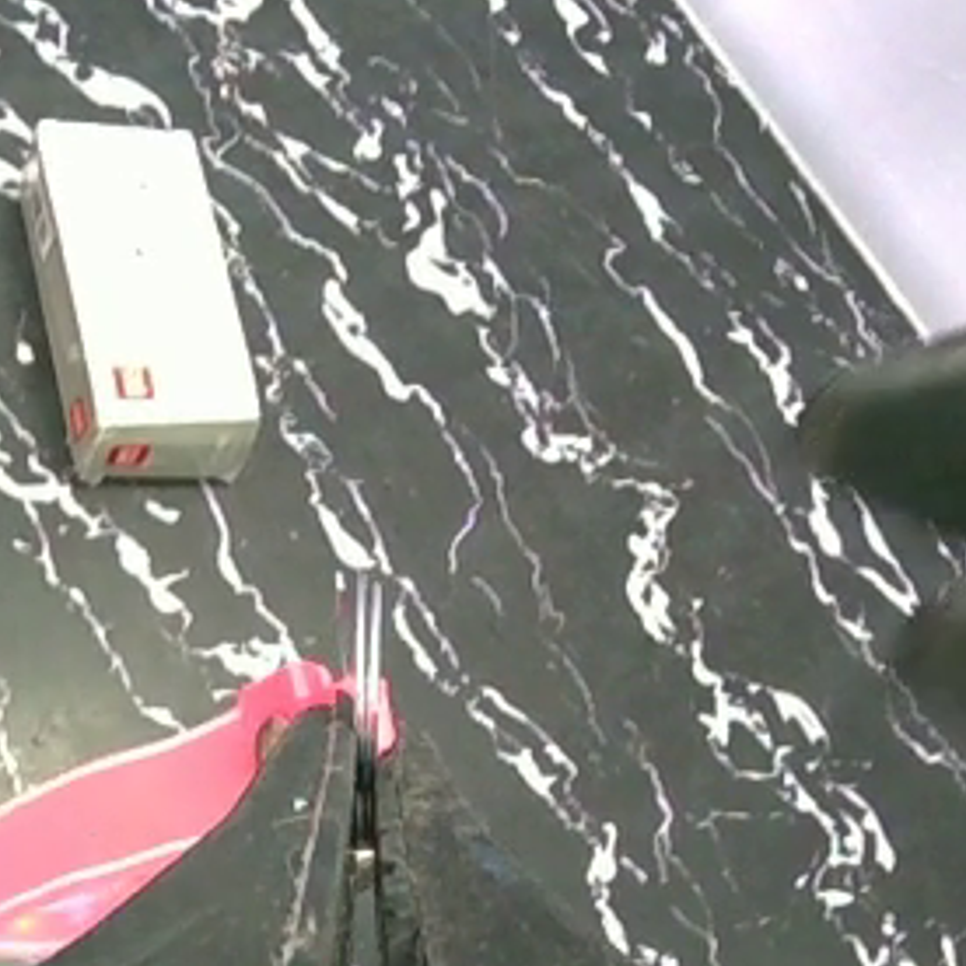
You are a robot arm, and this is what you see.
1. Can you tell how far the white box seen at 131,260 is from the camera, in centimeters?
43.2 centimeters.
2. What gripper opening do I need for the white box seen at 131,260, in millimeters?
59 millimeters.
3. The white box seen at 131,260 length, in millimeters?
118 millimeters.
